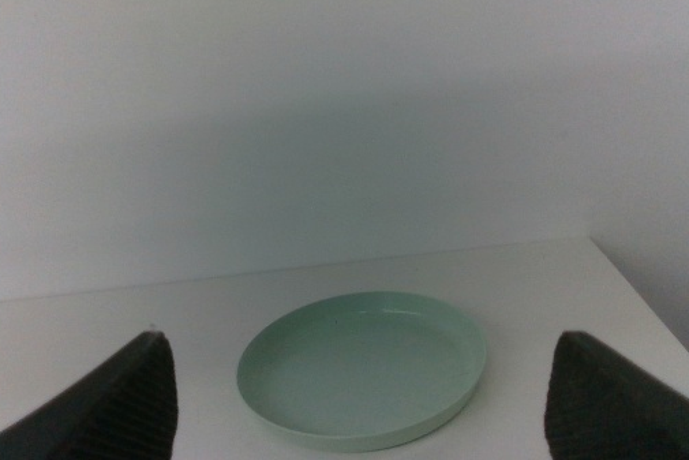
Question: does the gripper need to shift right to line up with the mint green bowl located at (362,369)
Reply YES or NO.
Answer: YES

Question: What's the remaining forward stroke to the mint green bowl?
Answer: Close to 12 inches.

